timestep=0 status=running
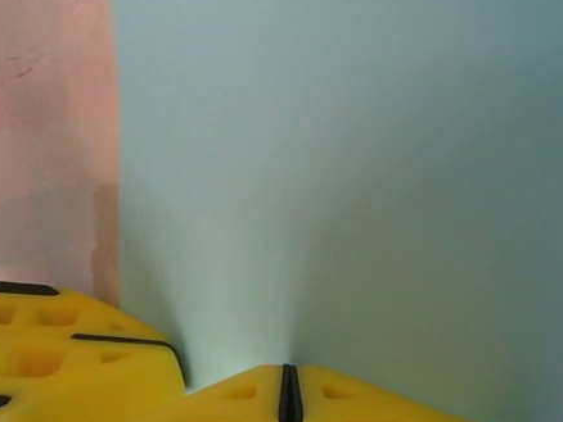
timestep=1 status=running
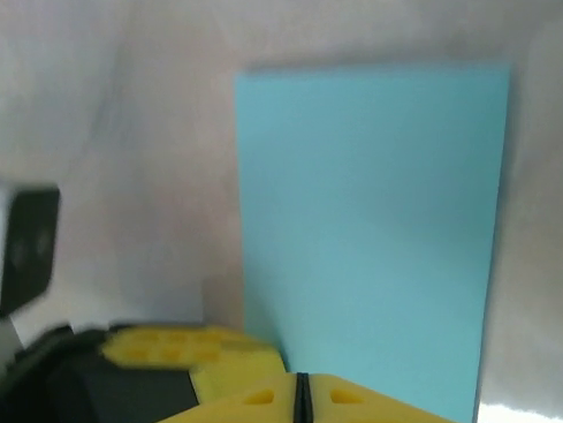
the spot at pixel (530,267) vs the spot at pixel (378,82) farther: The spot at pixel (378,82).
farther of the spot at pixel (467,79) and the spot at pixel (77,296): The spot at pixel (77,296).
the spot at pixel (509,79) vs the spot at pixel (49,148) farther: The spot at pixel (49,148).
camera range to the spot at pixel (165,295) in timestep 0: 11.4 centimetres.
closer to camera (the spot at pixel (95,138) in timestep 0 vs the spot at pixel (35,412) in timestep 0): The spot at pixel (35,412) in timestep 0.
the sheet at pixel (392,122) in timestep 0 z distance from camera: 6.9 centimetres.
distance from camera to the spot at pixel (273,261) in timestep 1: 17.0 centimetres.
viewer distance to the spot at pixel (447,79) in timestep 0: 6.3 centimetres.
